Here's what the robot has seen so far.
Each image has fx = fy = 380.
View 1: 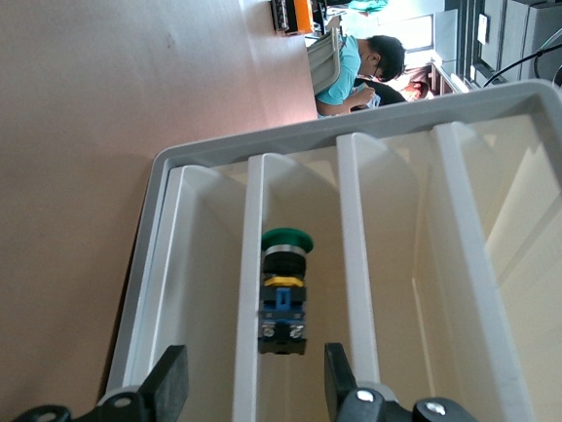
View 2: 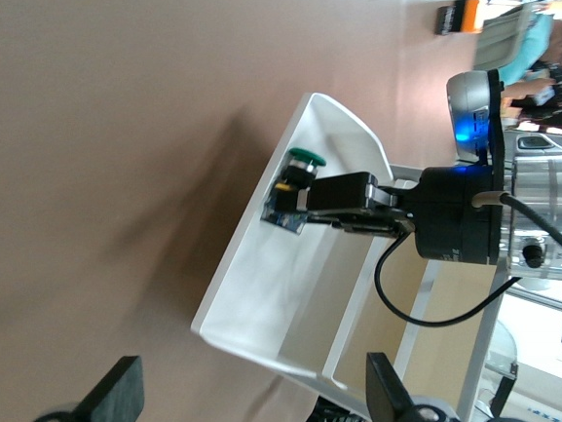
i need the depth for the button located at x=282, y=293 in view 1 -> 22.7 centimetres.
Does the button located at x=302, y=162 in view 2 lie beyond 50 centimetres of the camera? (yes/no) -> No.
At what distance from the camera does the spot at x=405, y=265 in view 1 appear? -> 46.3 centimetres.
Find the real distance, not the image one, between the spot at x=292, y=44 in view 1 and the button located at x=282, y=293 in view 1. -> 94.5 centimetres.
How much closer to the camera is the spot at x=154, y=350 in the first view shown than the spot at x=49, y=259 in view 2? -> 5.1 centimetres.
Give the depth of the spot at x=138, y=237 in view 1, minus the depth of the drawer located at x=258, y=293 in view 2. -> -12.9 centimetres.
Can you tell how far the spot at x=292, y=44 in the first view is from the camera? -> 102.8 centimetres.
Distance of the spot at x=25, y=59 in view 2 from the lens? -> 24.1 centimetres.
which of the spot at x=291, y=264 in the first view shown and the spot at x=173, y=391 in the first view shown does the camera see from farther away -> The spot at x=291, y=264 in the first view shown.
